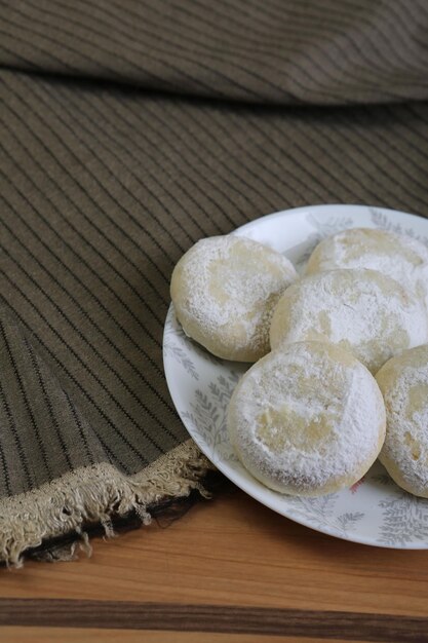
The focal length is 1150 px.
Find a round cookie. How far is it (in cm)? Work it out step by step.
Position in the image: (307, 418)
Endpoints: (229, 428), (383, 410)
Apparent size = √((383 − 229)² + (428 − 410)²) = 155 px
Physical size ≈ 7.3 cm
Depth = focal length × physical size ÷ apparent size = 1150 × 7.3 ÷ 155 = 54.2 cm
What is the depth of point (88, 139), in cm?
76.0
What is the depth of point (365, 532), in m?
0.543
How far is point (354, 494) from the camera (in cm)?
56.3
